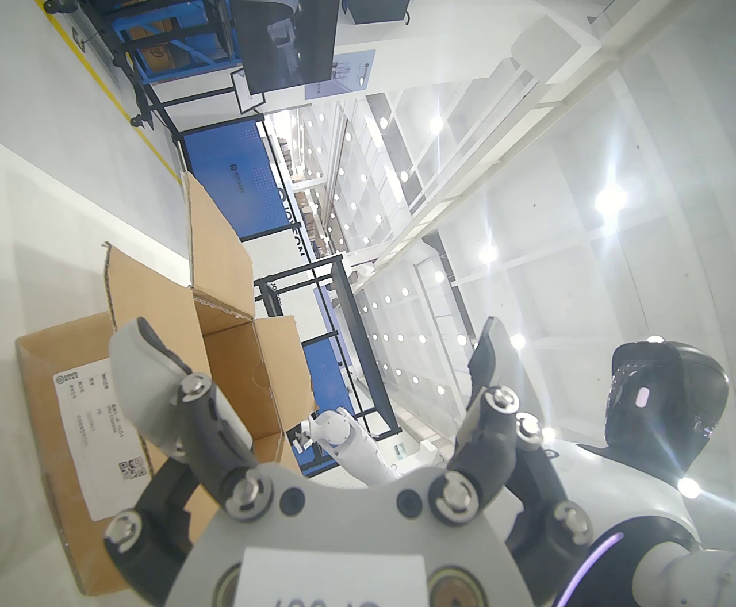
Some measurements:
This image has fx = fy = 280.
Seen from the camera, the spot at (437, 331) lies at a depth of 6.635 meters.
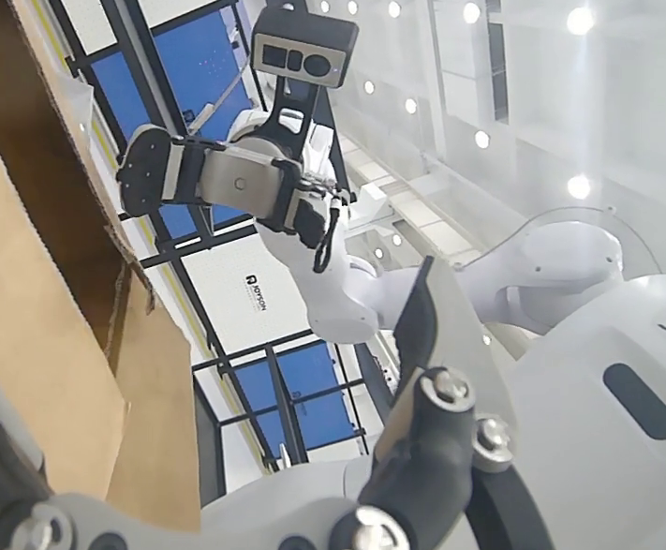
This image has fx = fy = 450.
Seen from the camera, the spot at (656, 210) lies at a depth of 4.861 meters.
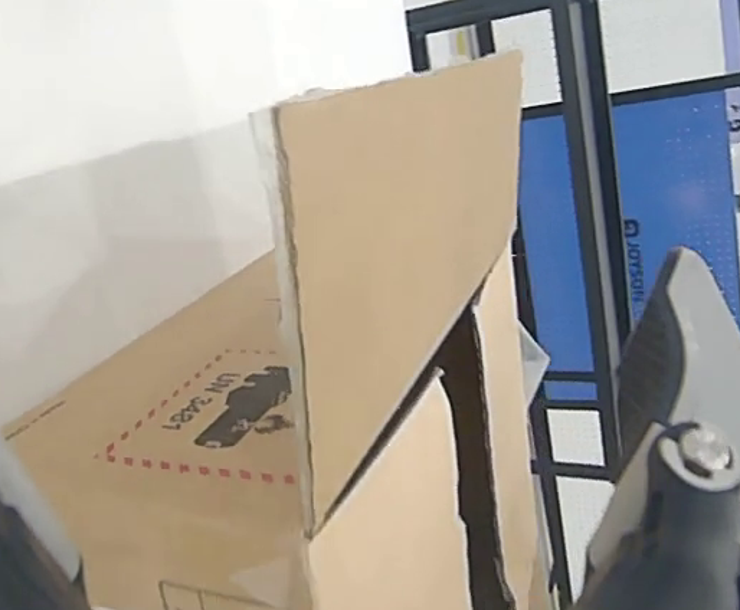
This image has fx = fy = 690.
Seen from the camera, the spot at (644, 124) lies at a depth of 2.905 meters.
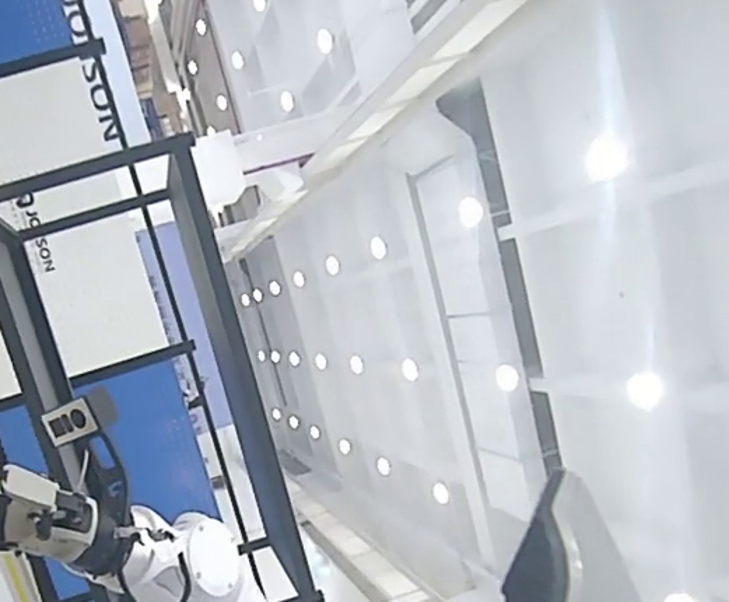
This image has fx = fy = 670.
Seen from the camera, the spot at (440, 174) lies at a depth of 6.718 meters.
